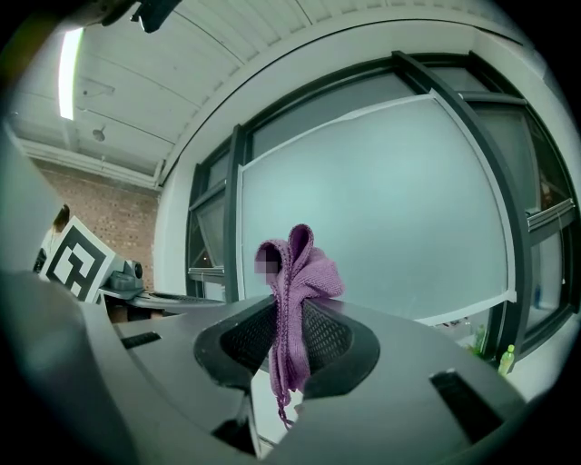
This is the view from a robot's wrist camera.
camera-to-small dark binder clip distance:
Small dark binder clip not found
extra camera distance point [295, 123] compared to the purple cloth at [293, 300]:
37.1 inches
sensor-to-point [212, 150] distance:
59.7 inches
